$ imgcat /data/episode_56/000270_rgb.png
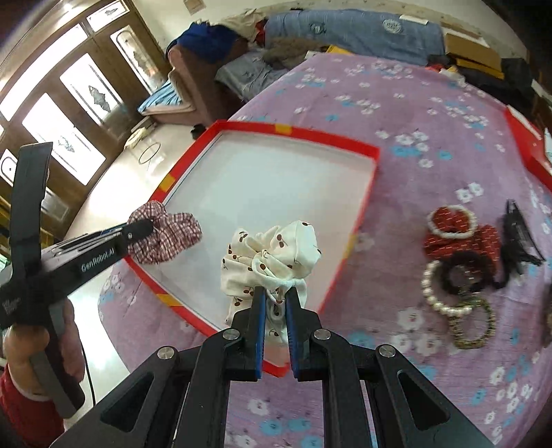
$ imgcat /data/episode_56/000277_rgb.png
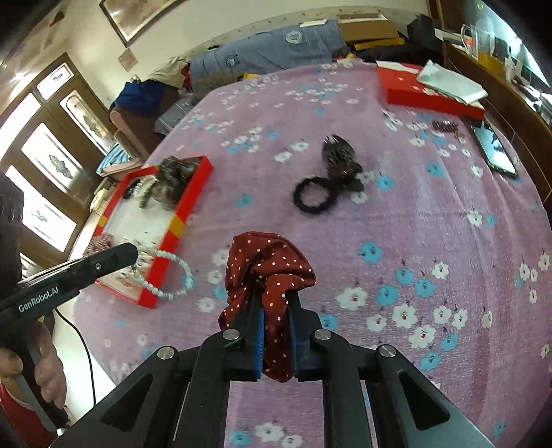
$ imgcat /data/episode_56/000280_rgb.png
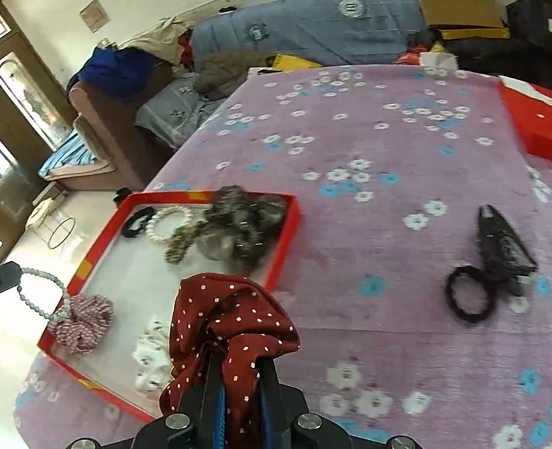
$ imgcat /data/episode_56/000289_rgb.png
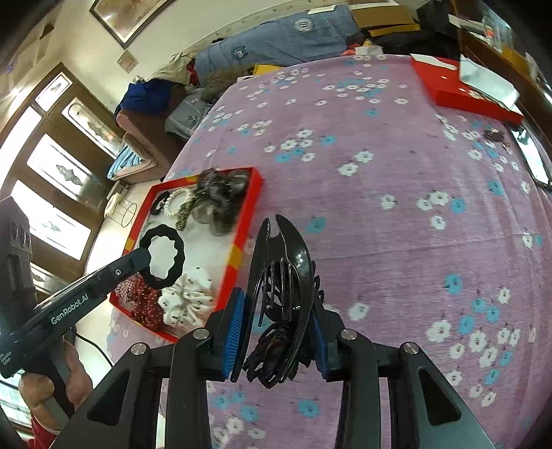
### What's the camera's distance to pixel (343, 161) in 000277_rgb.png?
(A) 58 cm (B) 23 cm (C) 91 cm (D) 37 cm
(B)

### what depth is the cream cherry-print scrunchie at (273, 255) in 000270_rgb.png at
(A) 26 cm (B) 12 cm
(B)

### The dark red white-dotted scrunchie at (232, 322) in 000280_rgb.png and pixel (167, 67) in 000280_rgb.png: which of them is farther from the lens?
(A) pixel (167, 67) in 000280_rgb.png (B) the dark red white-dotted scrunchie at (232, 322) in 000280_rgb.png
(A)

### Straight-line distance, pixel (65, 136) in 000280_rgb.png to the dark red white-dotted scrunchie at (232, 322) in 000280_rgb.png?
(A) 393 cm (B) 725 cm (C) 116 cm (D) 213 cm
(A)

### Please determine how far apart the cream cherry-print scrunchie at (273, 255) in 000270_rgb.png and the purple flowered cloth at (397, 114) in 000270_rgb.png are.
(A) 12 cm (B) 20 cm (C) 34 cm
(C)

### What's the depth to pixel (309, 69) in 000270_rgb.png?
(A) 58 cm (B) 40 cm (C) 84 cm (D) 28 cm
(B)

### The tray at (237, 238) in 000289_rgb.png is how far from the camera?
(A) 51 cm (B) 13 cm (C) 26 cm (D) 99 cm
(C)

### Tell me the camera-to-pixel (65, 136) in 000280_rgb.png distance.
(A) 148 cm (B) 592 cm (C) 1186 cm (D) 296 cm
(D)

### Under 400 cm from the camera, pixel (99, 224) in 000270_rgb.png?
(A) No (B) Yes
(B)

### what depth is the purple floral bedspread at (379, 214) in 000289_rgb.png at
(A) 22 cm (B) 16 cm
(A)

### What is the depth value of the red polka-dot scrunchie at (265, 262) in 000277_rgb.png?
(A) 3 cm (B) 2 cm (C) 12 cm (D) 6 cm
(C)

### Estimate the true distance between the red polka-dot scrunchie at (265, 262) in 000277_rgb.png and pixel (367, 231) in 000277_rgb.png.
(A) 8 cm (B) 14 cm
(B)

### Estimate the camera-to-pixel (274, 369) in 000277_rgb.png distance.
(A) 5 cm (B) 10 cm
(B)

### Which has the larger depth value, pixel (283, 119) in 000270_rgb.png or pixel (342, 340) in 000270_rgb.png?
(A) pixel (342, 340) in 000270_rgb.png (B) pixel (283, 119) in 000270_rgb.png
(B)

